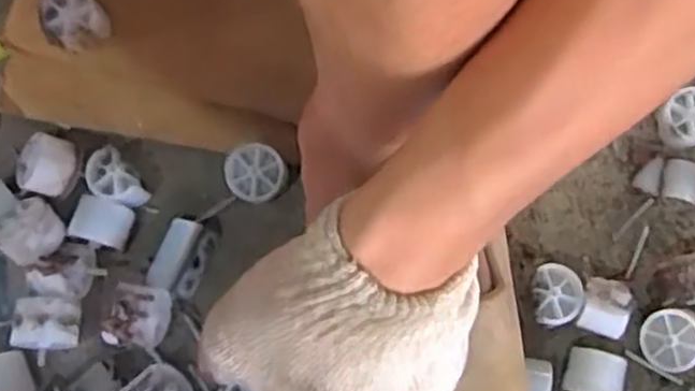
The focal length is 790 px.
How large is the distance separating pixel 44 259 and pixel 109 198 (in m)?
0.049

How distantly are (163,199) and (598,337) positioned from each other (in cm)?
27.6

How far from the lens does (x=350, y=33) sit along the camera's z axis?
0.271 metres

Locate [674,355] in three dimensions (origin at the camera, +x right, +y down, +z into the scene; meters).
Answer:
(0.184, 0.090, 0.426)

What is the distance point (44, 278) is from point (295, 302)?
23.7 cm

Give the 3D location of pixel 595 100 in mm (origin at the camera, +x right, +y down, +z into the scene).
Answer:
(77, -29, 237)

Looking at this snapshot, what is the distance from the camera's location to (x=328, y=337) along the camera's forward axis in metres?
0.279

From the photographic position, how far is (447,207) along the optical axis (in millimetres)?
252

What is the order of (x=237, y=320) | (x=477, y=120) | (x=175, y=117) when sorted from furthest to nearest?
(x=175, y=117)
(x=237, y=320)
(x=477, y=120)

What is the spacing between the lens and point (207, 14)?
20.28 inches

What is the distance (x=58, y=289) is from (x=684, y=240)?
0.369 metres

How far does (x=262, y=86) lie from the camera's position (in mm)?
501

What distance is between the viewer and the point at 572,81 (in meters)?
0.234

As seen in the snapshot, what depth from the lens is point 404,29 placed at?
0.775 ft

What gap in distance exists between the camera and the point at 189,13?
0.518 metres

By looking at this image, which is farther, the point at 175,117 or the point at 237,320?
the point at 175,117

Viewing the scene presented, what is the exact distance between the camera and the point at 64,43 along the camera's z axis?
50.1cm

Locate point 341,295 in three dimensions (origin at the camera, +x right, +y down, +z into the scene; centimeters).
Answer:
(-0.1, 3.4, 27.0)

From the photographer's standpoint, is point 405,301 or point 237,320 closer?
point 405,301

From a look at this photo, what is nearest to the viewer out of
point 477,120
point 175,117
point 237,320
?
point 477,120

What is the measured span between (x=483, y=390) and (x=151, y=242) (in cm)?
22.9

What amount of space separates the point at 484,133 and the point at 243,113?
0.281m
